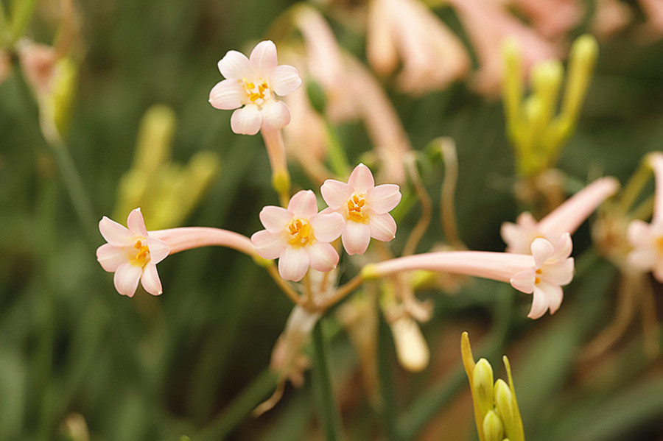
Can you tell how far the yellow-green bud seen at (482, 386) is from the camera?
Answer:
About 19.0 centimetres
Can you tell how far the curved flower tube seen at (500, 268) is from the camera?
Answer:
About 19.7 centimetres
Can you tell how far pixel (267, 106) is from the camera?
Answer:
About 18.3 centimetres
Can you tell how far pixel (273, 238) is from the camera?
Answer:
About 17.7 centimetres
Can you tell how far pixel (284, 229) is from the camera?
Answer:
About 17.7 centimetres
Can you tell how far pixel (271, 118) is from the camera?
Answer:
About 18.1 centimetres
